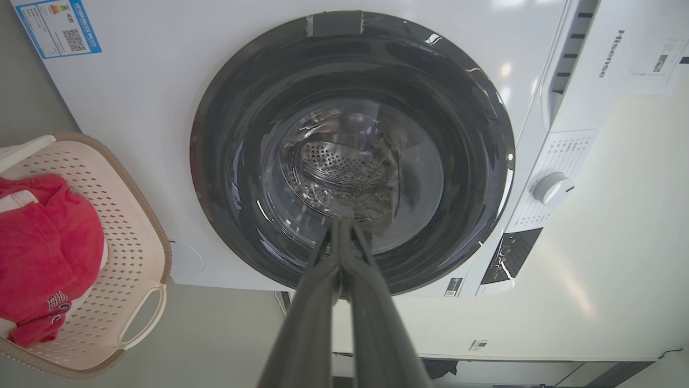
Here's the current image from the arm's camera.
Camera-to-basket @ (134, 226) range?
A) 14cm
B) 43cm
C) 25cm
D) 8cm
Answer: B) 43cm
Which object has the greater depth, point (268, 44) or point (124, 256)?
A) point (268, 44)
B) point (124, 256)
Answer: B) point (124, 256)
Looking at this photo, what's the depth of point (462, 284)?
A) 32cm
B) 157cm
C) 55cm
D) 93cm
Answer: C) 55cm
Distance from camera: which is greater, point (464, 109) or point (323, 207)?
A) point (323, 207)
B) point (464, 109)
Answer: A) point (323, 207)
